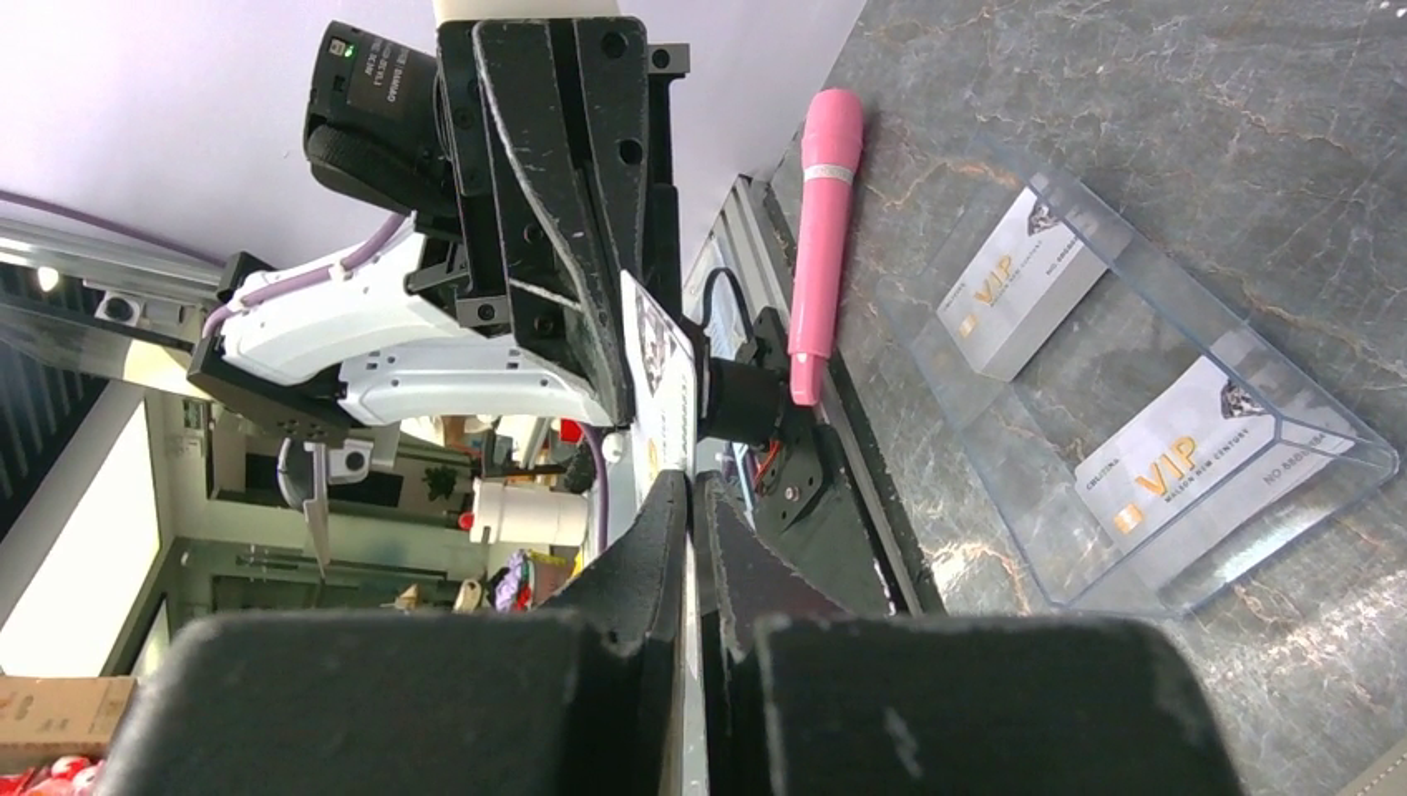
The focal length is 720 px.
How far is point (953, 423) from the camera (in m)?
0.40
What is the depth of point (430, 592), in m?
5.20
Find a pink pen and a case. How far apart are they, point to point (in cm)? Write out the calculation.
Pink pen: at (833, 133), depth ≈ 52.8 cm
Case: at (1165, 451), depth ≈ 27.7 cm
Offset in the image plane ≈ 23.3 cm
Depth offset = 52.8 - 27.7 = 25.1 cm
Straight-line distance = √(offset in the image plane² + depth offset²) = √(23.3² + 25.1²) = 34.2 cm
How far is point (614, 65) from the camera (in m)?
0.21
